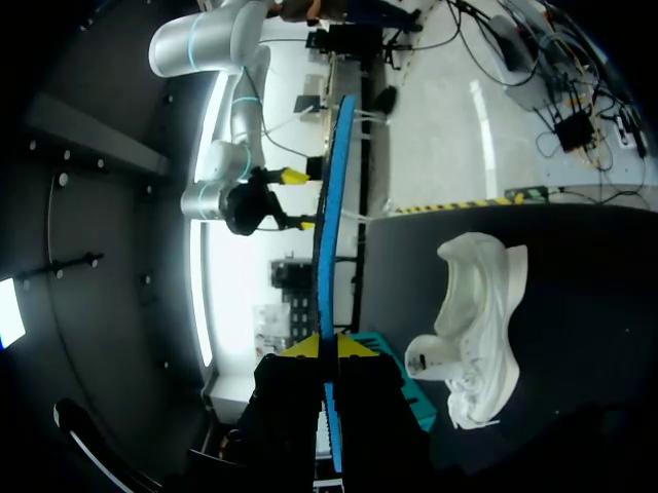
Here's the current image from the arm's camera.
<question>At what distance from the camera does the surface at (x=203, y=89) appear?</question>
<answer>232.9 centimetres</answer>
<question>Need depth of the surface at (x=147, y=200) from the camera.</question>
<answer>218.8 centimetres</answer>
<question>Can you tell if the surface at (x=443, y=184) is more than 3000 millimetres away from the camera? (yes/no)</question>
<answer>No</answer>
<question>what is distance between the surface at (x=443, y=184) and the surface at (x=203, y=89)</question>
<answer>372.0 centimetres</answer>
